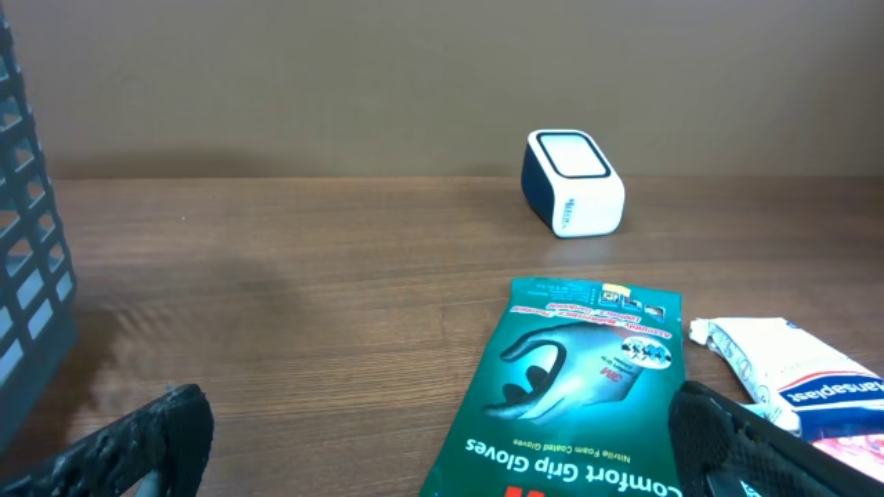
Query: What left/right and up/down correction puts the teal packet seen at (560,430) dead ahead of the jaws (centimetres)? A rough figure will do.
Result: right: 7, then down: 14
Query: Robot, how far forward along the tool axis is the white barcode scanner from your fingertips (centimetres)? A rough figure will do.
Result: 40
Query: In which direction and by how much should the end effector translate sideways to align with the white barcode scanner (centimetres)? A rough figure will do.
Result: right: 14
